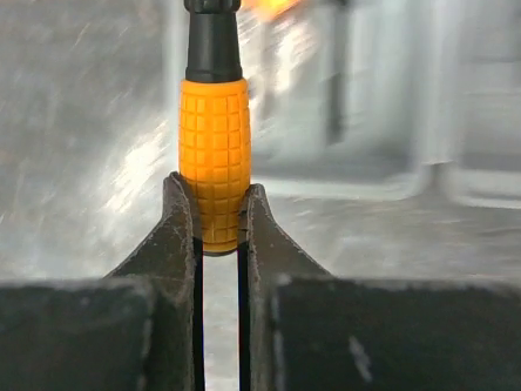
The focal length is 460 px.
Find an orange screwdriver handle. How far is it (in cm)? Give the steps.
Pixel: (215, 116)
Edges: (180, 167), (250, 167)
Span in pixels = 250 - 180 = 70 px
Physical span ≈ 2.0 cm
Depth = focal length · physical span / span in pixels = 460 · 2.0 / 70 = 13.1 cm
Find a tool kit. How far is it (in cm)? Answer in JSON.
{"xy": [421, 22], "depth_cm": 19.9}
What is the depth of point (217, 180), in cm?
13.0
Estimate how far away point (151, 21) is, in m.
0.241
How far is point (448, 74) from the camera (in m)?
0.212
